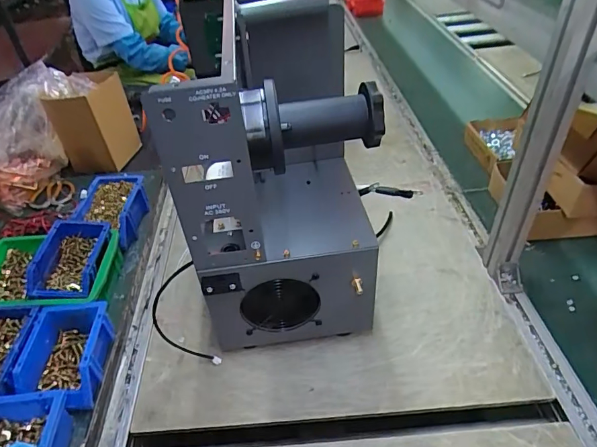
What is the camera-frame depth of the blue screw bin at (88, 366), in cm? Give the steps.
Opposite edges: (100, 301), (67, 409)
Real size parallel to the image plane ≈ 17.0 cm
Size in the image = √((100 - 67)² + (409 - 301)²) = 113 px
Focal length ≈ 430 px
Depth = focal length · real size / size in the image = 430 · 17.0 / 113 = 64.7 cm
